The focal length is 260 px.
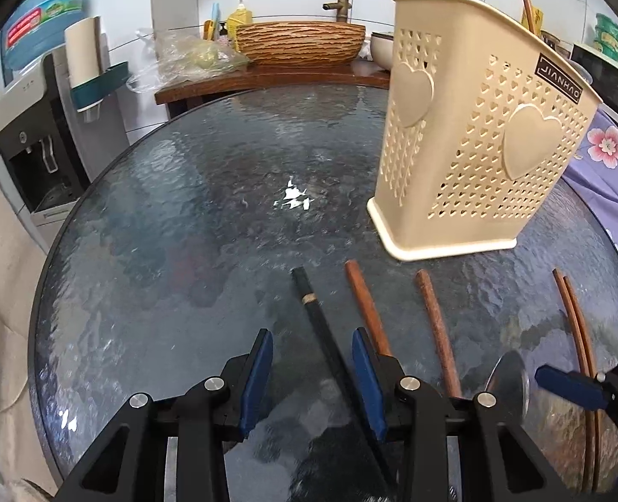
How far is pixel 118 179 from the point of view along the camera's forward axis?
0.235 m

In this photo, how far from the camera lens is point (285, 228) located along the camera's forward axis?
183mm

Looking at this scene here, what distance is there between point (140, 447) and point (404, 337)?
13.2cm

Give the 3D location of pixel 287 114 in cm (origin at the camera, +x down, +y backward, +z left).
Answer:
(-19.2, -33.3, 3.1)

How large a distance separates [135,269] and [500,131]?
0.236m

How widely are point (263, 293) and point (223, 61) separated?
713 millimetres

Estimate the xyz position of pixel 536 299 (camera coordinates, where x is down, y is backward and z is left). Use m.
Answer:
(0.035, -0.146, -0.181)

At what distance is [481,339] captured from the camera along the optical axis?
0.129m

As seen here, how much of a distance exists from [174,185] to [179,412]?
21.4 cm

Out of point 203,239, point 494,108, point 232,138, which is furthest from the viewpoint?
point 232,138

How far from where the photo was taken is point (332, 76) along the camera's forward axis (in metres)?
0.550

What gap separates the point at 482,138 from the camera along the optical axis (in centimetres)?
9.6

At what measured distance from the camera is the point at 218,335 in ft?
0.428

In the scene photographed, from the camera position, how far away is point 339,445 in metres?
0.096

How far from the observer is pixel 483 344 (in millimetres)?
127

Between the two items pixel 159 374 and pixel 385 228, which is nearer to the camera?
pixel 159 374

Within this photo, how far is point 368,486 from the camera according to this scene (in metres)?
0.081

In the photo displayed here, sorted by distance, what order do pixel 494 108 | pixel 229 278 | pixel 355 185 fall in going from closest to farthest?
pixel 494 108, pixel 229 278, pixel 355 185

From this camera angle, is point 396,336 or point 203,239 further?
point 203,239

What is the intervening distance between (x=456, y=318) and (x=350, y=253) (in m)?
0.081

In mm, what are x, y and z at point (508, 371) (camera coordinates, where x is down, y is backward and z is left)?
(72, -114, -123)

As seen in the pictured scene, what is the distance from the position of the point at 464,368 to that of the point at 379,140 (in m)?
0.260

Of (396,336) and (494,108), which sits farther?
(396,336)
